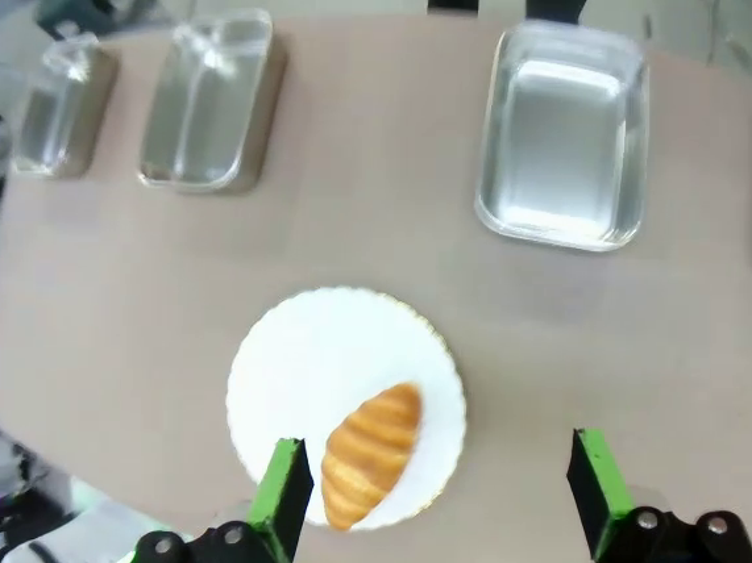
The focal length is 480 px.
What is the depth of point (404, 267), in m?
0.406
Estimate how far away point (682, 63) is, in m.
0.361
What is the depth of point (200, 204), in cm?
44.2
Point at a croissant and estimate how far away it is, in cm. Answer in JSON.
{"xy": [369, 449], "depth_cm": 37.1}
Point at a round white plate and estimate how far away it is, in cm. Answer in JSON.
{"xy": [331, 347], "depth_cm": 40.9}
